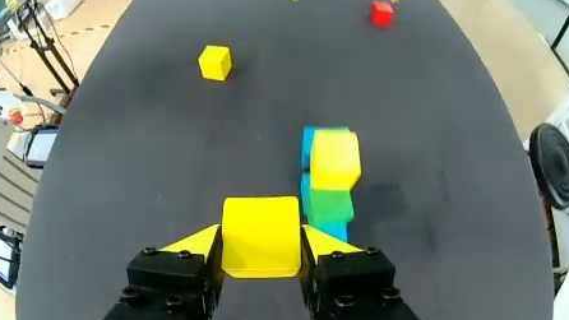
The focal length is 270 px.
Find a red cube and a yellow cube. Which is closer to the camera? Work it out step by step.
Red cube: at (380, 9), depth ≈ 38.0 cm
Yellow cube: at (216, 58), depth ≈ 31.6 cm
Depths: 31.6 < 38.0
Answer: yellow cube
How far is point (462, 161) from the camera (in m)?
0.260
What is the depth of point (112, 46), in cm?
39.4
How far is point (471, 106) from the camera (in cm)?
30.5
